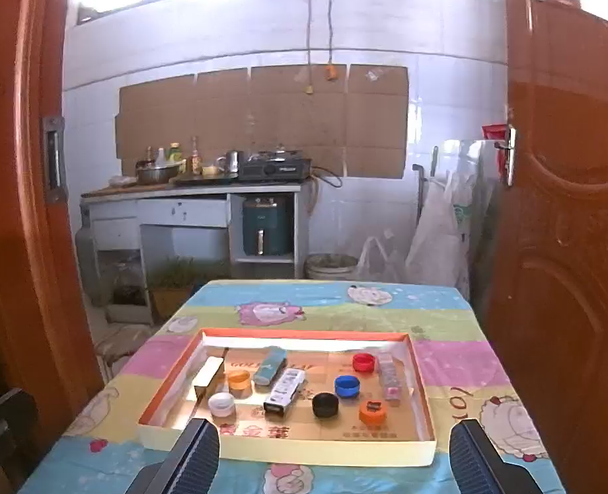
Work out how far point (480,135) is from the camera's viewpoint.

Point (480,135) sits about 7.0 ft away.

Of the two, point (84,30) and point (225,399), which is closest to the camera?

It's point (225,399).

What is the true 3D distance from point (480,135) to point (167,268)?

~6.4 ft

Report the depth value at point (12,421).

It's about 0.4 ft away.

Tell me how far it is between point (12,421) and point (84,30).

Approximately 10.2 ft.

